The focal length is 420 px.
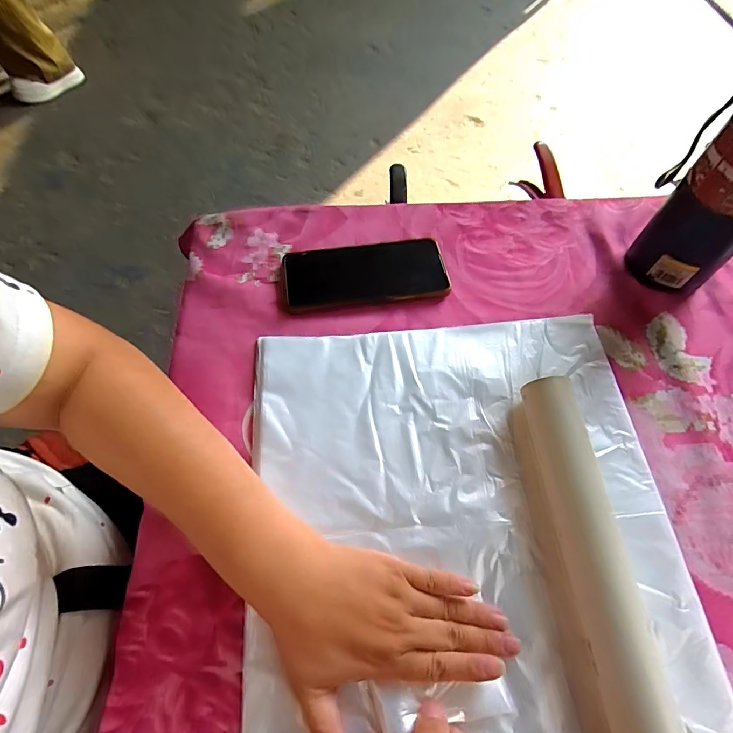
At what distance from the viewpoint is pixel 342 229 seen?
0.45 metres

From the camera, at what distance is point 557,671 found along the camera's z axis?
0.868 feet

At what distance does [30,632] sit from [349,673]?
0.18 m

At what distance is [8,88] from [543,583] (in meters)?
1.79

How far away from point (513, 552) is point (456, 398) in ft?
0.41

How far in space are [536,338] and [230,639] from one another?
1.112 ft

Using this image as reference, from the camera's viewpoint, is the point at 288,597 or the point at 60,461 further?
the point at 60,461

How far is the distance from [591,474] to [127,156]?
4.714 ft

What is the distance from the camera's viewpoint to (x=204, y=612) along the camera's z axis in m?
0.28

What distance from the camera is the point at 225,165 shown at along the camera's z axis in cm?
138.0

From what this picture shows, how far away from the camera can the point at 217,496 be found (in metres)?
0.25

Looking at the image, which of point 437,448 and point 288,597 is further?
point 437,448

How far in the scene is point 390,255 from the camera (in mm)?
429

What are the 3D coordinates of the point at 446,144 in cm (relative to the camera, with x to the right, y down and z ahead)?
(26.7, -74.5, 139.9)

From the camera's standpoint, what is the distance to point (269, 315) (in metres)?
0.40

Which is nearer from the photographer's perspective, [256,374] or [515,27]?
[256,374]

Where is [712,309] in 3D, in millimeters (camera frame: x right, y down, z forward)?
(338, -56, 405)

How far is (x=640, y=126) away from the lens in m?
1.57

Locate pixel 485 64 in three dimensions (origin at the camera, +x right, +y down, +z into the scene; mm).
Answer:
(437, -1106, 1531)

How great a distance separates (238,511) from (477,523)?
17.1cm

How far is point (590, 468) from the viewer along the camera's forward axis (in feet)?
0.97

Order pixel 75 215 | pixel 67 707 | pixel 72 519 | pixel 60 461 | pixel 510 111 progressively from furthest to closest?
pixel 510 111 → pixel 75 215 → pixel 60 461 → pixel 72 519 → pixel 67 707

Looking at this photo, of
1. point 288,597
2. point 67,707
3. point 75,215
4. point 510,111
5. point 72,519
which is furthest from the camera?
point 510,111
